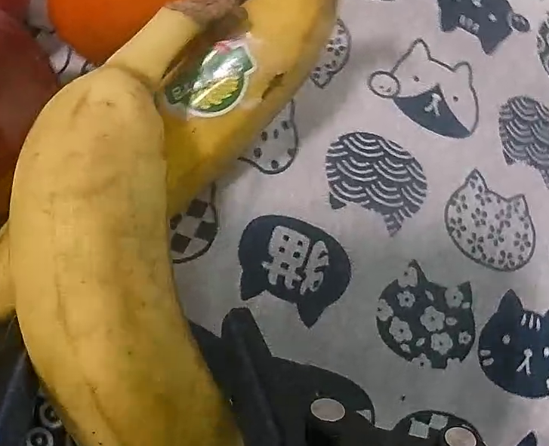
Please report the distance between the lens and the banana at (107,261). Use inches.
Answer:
approximately 3.4 in
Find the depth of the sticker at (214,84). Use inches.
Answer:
approximately 4.5 in
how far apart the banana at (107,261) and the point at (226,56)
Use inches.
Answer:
approximately 2.4 in
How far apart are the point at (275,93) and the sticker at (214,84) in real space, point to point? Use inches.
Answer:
approximately 0.7 in
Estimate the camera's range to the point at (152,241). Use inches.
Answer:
approximately 3.8 in
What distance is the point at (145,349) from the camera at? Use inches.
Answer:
approximately 3.5 in
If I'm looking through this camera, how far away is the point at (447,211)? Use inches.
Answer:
approximately 6.6 in
